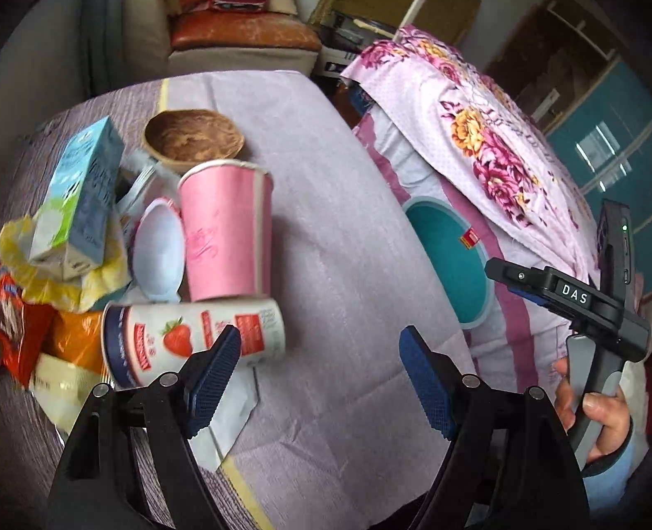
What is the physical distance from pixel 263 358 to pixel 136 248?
0.124 m

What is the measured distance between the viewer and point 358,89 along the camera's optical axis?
2.190 feet

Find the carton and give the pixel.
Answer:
(84,190)

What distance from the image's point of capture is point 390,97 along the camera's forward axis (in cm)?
55.1

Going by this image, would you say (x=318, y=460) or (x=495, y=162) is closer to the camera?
(x=318, y=460)

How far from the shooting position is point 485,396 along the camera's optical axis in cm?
6.1

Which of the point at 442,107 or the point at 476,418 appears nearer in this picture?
the point at 476,418

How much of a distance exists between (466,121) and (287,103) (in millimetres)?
394

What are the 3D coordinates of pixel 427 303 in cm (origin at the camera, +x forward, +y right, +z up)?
(24.4, 10.4, -4.0)

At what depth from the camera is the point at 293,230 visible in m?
0.225

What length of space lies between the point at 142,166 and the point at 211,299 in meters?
0.127

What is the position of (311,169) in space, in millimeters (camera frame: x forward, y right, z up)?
(265, -15, 105)

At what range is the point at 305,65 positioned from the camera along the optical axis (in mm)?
873

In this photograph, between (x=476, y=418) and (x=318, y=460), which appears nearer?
(x=476, y=418)

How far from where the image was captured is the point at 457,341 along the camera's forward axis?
0.787 feet

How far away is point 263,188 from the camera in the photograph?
0.166 meters

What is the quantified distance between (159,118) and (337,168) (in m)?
0.207

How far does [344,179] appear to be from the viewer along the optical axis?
0.904 ft
